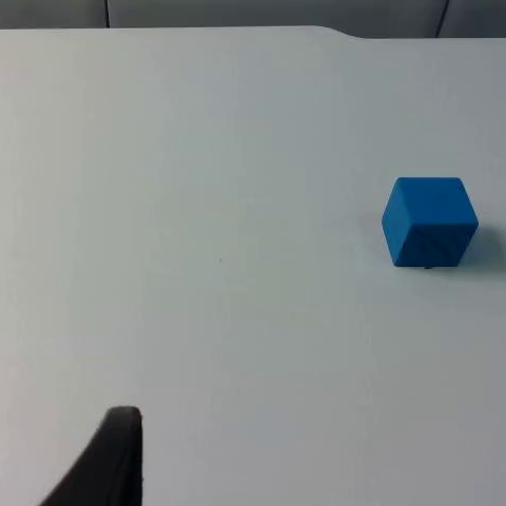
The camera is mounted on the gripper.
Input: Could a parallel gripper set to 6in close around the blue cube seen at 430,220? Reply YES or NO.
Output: YES
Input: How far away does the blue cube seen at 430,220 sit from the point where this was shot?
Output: 0.483m or so.
